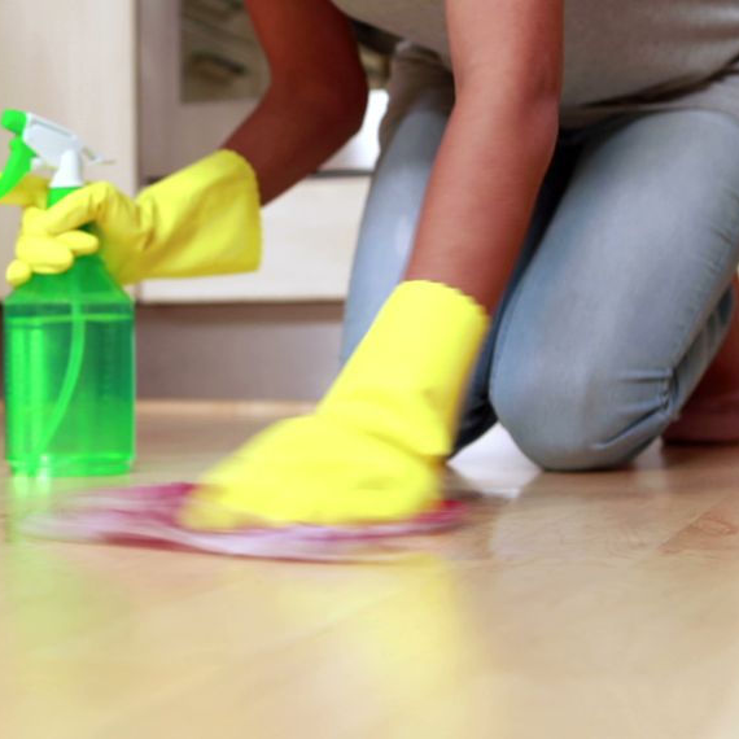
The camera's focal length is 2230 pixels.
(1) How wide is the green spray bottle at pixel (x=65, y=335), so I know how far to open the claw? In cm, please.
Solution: Maybe 9.9 cm.
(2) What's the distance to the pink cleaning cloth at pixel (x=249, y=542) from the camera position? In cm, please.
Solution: I'd say 131.4 cm.
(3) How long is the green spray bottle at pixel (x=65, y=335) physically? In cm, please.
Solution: It measures roughly 27.5 cm.
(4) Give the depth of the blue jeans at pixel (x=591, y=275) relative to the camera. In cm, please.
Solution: I'd estimate 177.4 cm.
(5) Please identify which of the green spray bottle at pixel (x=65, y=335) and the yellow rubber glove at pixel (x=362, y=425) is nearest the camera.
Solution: It's the yellow rubber glove.
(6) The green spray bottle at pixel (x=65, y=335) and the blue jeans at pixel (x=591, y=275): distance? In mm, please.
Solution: I'd say 428 mm.
